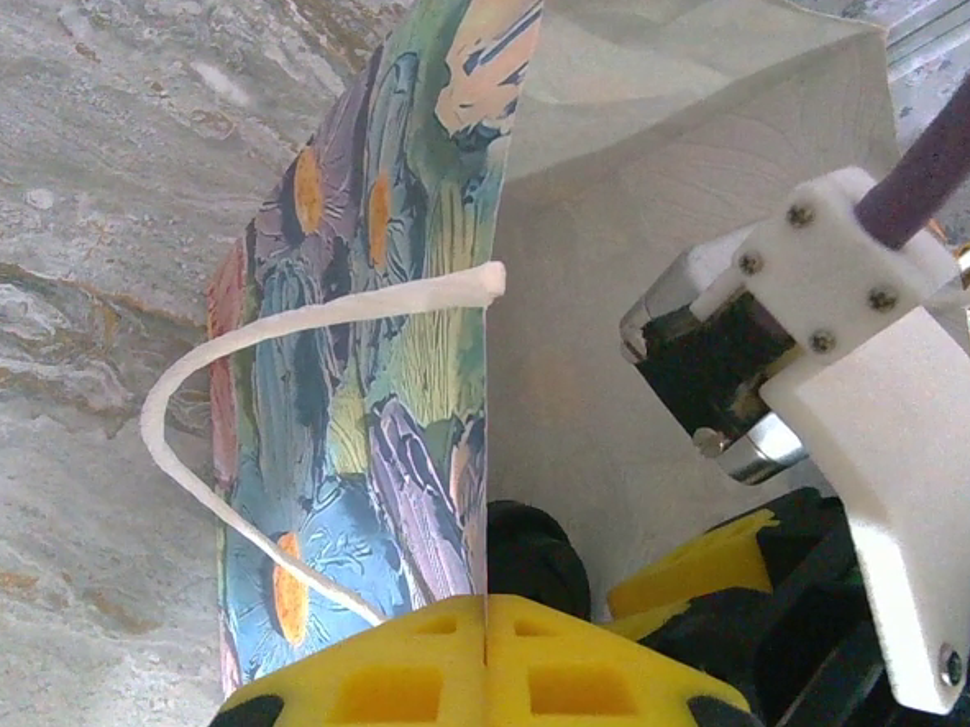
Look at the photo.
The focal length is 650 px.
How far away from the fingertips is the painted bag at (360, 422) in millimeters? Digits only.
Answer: 57
